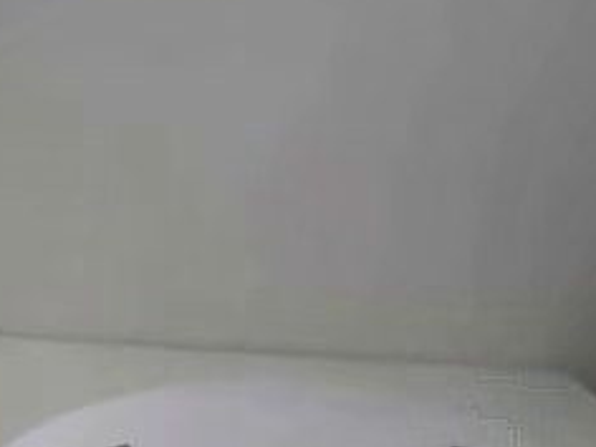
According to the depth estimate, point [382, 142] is 68 cm from the camera.
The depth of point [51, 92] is 66 cm.
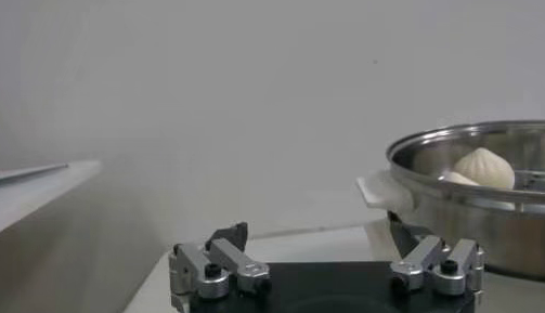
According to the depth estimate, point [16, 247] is 77 cm from the camera.
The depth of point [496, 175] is 41 cm.
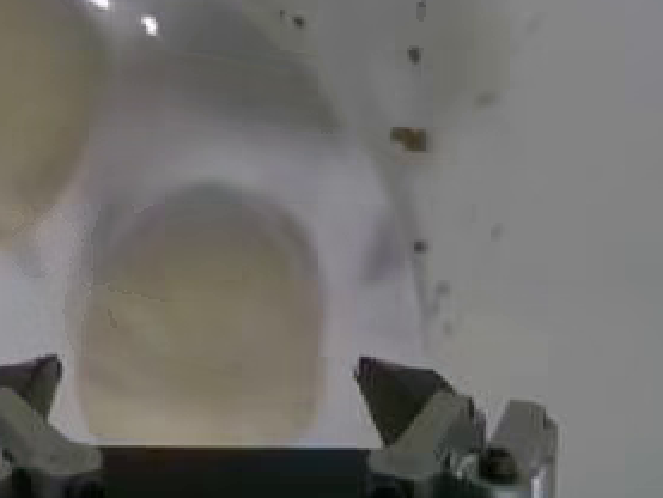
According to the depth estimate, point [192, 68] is 24 cm from the camera.
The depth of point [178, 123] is 24 cm.
